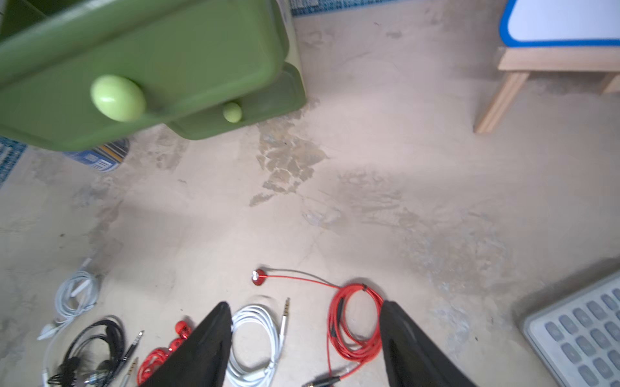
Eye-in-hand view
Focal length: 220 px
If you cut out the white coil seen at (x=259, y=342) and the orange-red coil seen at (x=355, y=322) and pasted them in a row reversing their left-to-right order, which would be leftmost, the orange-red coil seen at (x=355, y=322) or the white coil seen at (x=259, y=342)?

the orange-red coil

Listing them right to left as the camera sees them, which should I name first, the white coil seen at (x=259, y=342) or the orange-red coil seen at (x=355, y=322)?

the orange-red coil

